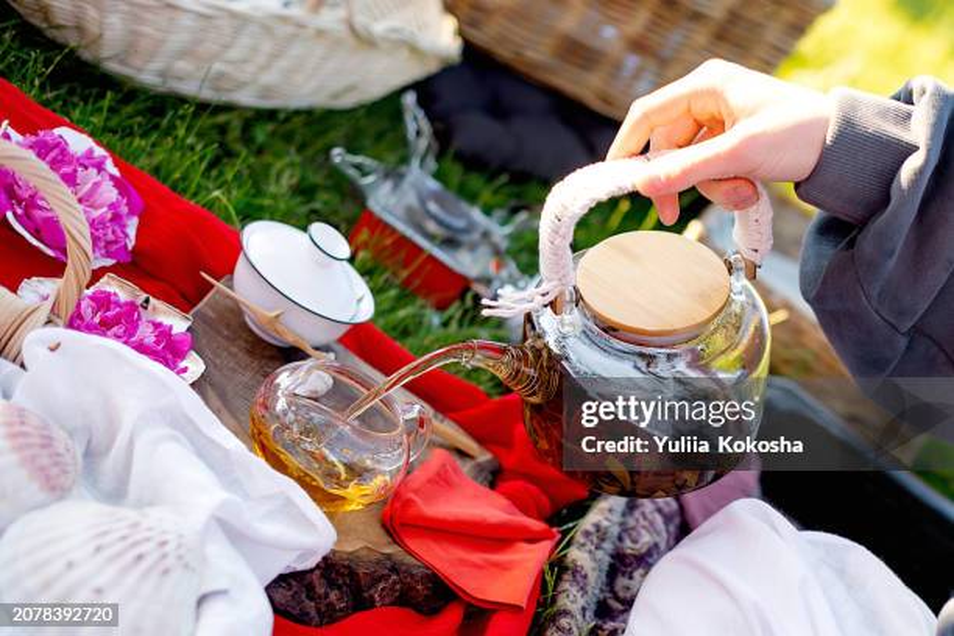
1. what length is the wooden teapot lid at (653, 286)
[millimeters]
79 millimeters
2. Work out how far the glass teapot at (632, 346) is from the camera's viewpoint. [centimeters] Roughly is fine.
81 centimeters
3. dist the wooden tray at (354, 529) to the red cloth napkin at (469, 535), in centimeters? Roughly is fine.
7 centimeters
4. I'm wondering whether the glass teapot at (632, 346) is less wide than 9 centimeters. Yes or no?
no
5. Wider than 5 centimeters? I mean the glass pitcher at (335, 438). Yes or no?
yes
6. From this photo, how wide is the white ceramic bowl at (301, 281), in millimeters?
89 millimeters
